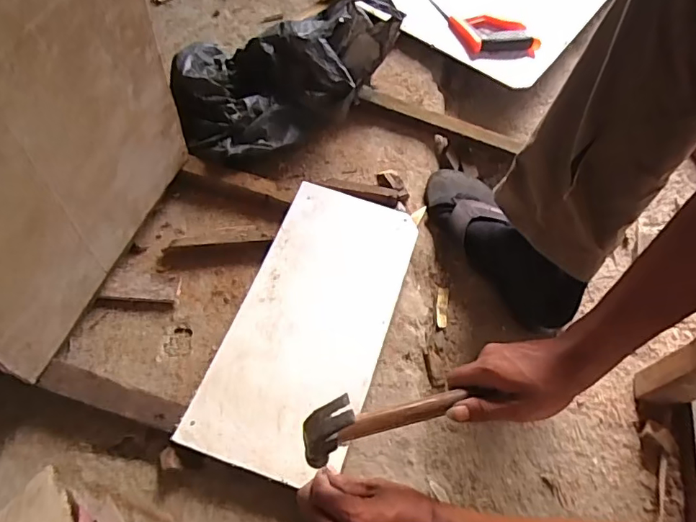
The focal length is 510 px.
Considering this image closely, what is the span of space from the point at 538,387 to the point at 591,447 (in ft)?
0.741

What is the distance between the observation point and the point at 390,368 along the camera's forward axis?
1.996 ft

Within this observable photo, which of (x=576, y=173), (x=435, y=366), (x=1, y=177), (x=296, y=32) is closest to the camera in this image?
(x=1, y=177)

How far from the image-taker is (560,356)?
44.7 cm

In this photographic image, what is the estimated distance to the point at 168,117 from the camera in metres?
0.619

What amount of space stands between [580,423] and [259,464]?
0.385 metres

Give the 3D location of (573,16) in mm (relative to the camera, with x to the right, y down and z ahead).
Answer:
(536, -581, 1163)

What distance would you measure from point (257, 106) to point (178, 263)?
24.6 cm

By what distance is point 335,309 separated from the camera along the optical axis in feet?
2.019

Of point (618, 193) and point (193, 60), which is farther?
point (193, 60)

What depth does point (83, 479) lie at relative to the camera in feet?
1.781

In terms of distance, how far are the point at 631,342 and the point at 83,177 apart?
0.527 meters

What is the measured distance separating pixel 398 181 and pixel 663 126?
13.56 inches

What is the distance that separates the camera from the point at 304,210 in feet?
2.226

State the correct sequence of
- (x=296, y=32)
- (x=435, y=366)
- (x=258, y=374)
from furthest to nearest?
(x=296, y=32), (x=435, y=366), (x=258, y=374)

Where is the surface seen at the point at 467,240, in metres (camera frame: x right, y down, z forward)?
(0.160, -0.028, 0.677)

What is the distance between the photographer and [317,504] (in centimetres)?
47.2

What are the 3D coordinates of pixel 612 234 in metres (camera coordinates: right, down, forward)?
(0.285, -0.029, 0.540)

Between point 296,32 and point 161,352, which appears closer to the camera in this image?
point 161,352

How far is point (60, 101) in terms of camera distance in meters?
0.438

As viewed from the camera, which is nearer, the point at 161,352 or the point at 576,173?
the point at 576,173

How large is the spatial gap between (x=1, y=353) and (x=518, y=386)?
476 mm

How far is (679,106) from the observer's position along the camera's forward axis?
0.447m
